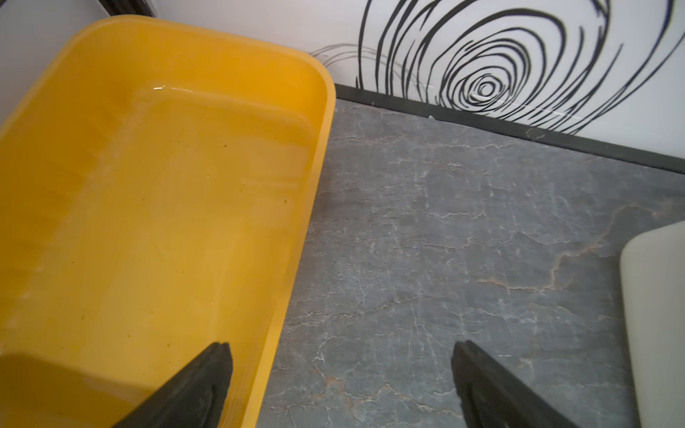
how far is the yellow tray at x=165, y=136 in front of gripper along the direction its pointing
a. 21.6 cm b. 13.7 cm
a.
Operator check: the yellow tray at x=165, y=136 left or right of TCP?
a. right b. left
b.
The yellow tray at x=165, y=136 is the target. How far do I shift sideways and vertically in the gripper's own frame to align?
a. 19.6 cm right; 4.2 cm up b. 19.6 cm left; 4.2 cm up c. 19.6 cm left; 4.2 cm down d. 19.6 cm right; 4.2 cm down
b.
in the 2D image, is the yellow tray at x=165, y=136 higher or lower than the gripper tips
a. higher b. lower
a.
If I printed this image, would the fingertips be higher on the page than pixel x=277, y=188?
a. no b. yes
a.
